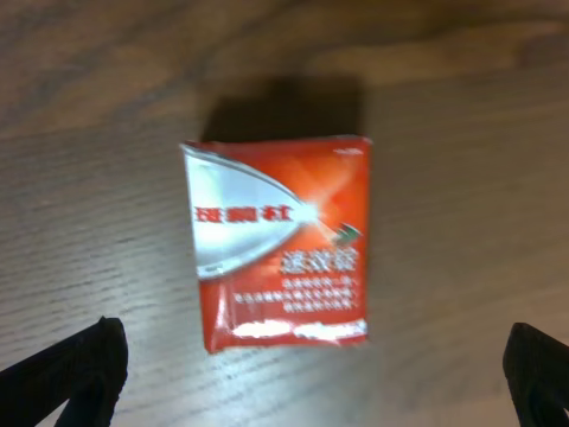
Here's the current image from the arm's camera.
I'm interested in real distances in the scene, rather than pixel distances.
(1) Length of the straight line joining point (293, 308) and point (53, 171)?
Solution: approx. 0.119 metres
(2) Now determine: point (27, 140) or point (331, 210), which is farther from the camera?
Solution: point (27, 140)
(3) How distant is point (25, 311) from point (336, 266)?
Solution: approx. 0.151 metres
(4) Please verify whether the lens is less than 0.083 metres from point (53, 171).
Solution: no
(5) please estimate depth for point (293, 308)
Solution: approx. 0.155 metres
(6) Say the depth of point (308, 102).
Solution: approx. 0.169 metres
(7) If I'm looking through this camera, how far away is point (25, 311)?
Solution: approx. 0.191 metres
